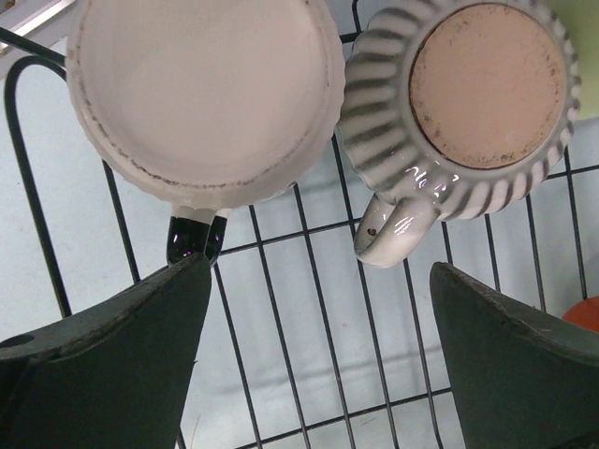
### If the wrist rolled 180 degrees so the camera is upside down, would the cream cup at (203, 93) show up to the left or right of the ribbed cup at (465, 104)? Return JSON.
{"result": "right"}

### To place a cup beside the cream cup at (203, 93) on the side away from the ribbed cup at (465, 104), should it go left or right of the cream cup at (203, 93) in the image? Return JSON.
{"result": "left"}

